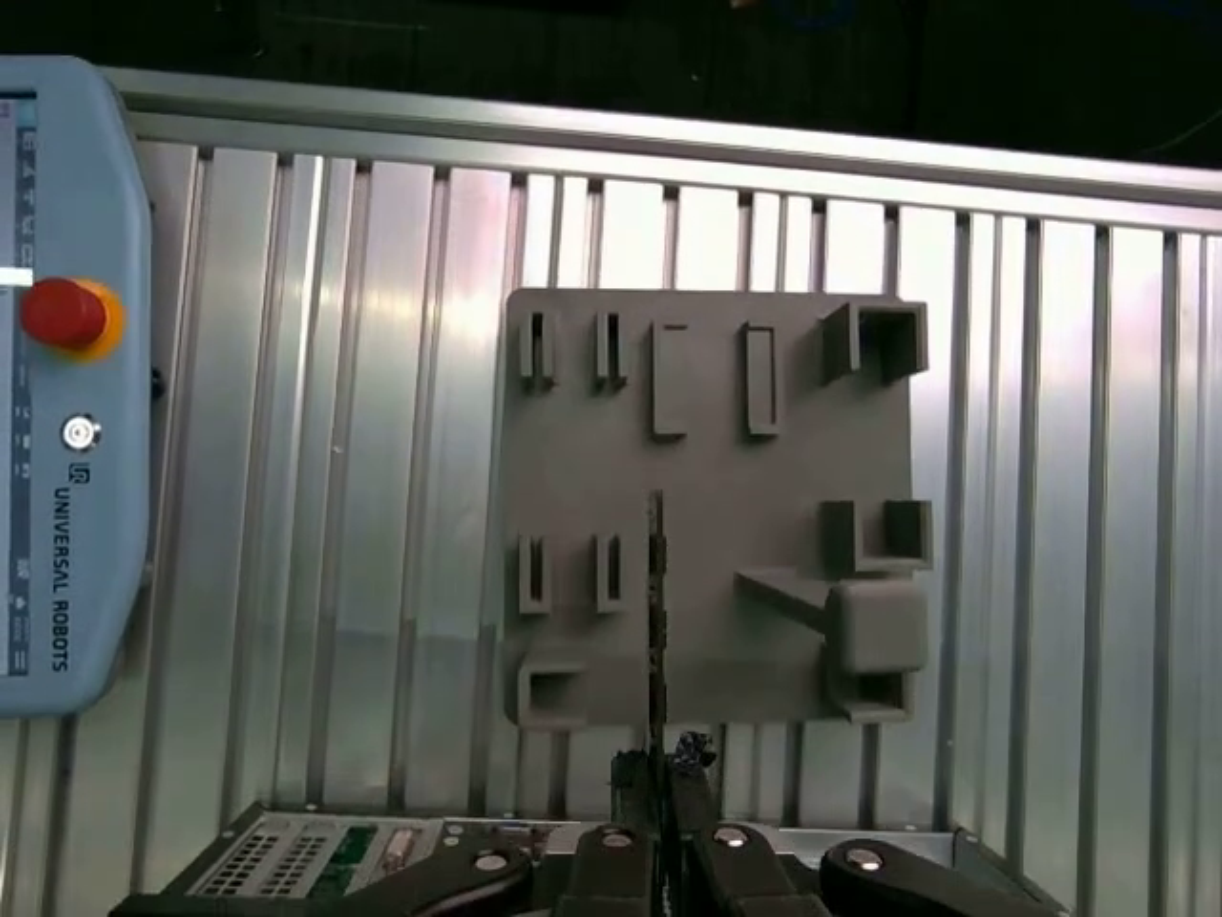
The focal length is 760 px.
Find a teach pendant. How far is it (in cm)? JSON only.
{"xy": [58, 383], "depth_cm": 32.7}
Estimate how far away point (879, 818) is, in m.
0.39
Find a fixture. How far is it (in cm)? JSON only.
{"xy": [707, 383], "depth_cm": 38.3}
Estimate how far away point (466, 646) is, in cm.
37.5
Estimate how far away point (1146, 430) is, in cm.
40.4
